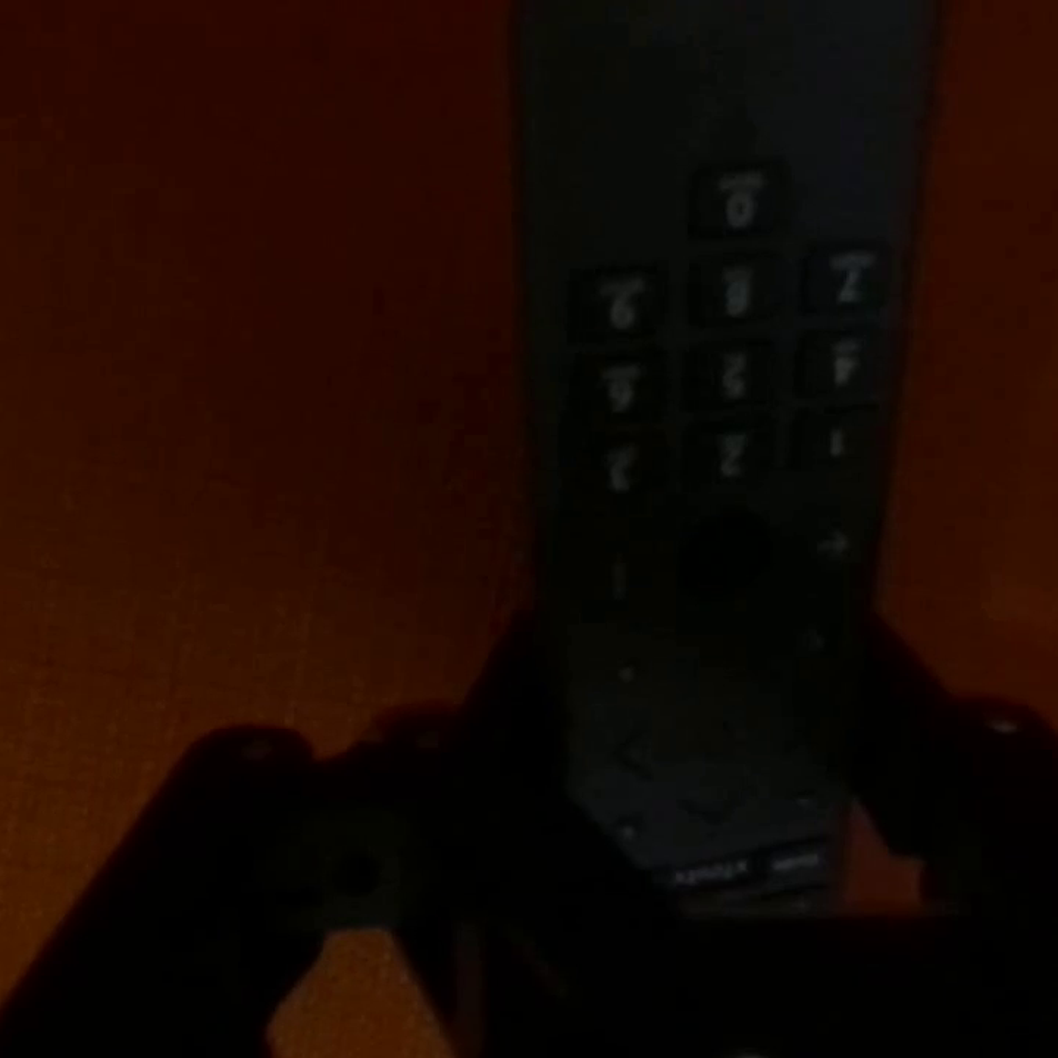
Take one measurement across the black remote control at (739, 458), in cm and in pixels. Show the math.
Actual size ~ 4.4 cm
Endpoints: (531, 458), (886, 458)
Apparent size = 886 - 531 = 355 px
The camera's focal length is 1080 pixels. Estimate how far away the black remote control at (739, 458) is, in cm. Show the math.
Depth = focal length * actual size / apparent size = 1080 * 4.4 / 355 = 13.4 cm
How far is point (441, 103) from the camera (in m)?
0.177
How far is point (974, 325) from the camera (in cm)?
19.2
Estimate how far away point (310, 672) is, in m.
0.189
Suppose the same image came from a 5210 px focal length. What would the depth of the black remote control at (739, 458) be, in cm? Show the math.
Depth = focal length * actual size / apparent size = 5210 * 4.4 / 355 = 64.6 cm
